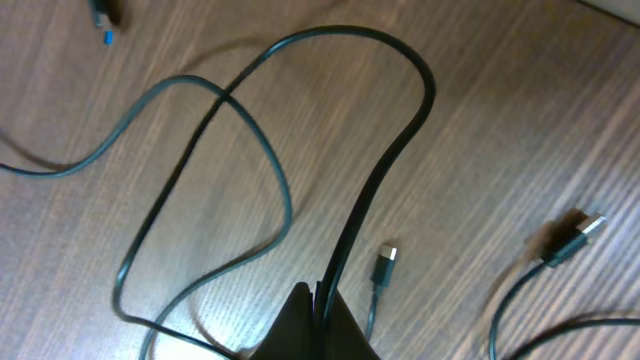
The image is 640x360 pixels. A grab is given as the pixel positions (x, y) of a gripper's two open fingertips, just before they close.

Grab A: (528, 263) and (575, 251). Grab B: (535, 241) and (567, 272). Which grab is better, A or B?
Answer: B

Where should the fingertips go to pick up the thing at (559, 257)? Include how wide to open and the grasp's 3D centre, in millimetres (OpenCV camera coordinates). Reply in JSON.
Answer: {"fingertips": [[522, 228], [585, 285]], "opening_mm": 43, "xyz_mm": [126, 41, 172]}

